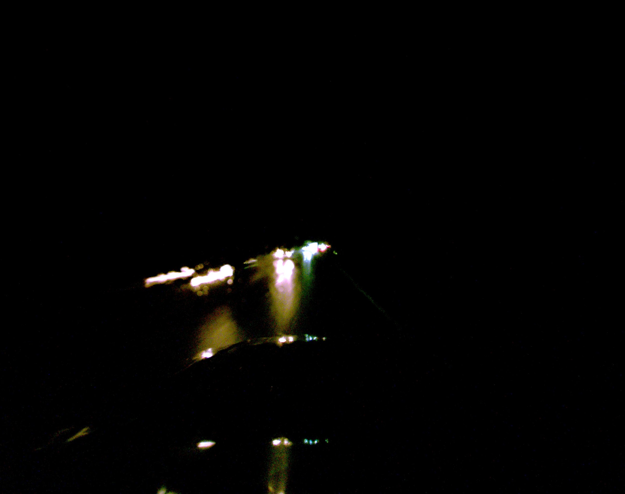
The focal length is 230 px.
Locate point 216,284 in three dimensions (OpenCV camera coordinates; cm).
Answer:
(-343, 130, 796)

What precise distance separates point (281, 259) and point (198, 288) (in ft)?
71.3

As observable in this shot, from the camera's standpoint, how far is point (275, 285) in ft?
29.9

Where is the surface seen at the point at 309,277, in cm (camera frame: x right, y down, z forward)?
(-37, 155, 1145)

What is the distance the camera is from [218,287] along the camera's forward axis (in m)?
7.91

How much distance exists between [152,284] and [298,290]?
21.5 feet

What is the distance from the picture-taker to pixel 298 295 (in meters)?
7.41

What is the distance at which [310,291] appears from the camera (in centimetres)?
806

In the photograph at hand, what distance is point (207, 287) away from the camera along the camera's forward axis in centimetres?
783

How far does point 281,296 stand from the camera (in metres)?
7.28

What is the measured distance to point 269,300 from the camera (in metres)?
6.76

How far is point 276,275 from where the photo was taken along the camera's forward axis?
1255cm

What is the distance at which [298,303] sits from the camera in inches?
258

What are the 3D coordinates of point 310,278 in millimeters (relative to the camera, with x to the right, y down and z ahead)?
(-283, 1562, 11273)
